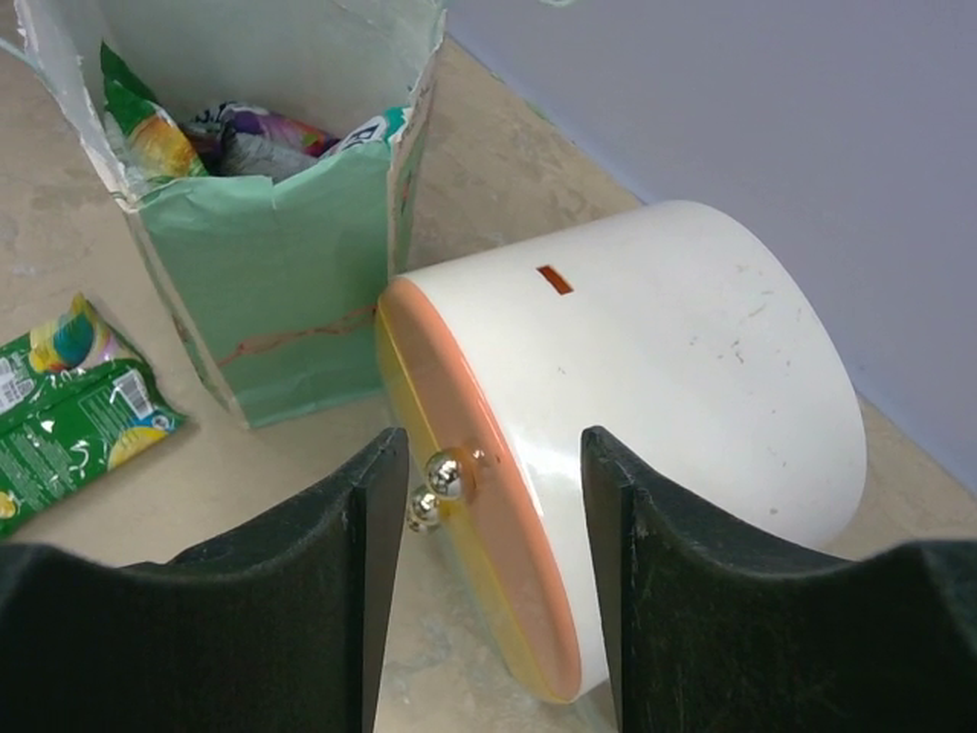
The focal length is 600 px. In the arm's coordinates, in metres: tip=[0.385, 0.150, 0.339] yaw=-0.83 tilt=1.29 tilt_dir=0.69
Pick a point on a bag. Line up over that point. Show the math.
Bag: pixel (269, 271)
Going straight down, the gripper lands at: (425, 560)
Offset right in the picture ≈ -0.089 m
Offset up in the picture ≈ 0.111 m
Picture right, in the arm's axes = (cos(yaw), sin(yaw)) = (cos(-0.83), sin(-0.83)) = (0.675, -0.738)
Picture up, in the arm's axes = (-sin(yaw), cos(yaw)) = (0.738, 0.675)
Move = offset right × picture right + offset up × picture up = -0.089 × (0.675, -0.738) + 0.111 × (0.738, 0.675) = (0.022, 0.141) m
Goal = tip + move = (0.385, 0.150) + (0.022, 0.141) = (0.407, 0.291) m
Length of the move = √(0.022² + 0.141²) = 0.143 m
Lined up to begin with (within 0.02 m)? 0.143 ≥ 0.02, so no
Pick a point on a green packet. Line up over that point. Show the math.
Green packet: pixel (83, 405)
Going straight down, the gripper lands at: (425, 560)
Offset right in the picture ≈ -0.247 m
Offset up in the picture ≈ 0.097 m
Picture right, in the arm's axes = (cos(yaw), sin(yaw)) = (cos(-0.83), sin(-0.83)) = (0.675, -0.738)
Picture up, in the arm's axes = (-sin(yaw), cos(yaw)) = (0.738, 0.675)
Move = offset right × picture right + offset up × picture up = -0.247 × (0.675, -0.738) + 0.097 × (0.738, 0.675) = (-0.095, 0.248) m
Goal = tip + move = (0.385, 0.150) + (-0.095, 0.248) = (0.290, 0.398) m
Length of the move = √((-0.095)² + 0.248²) = 0.266 m
Lined up to begin with (within 0.02 m)? 0.266 ≥ 0.02, so no
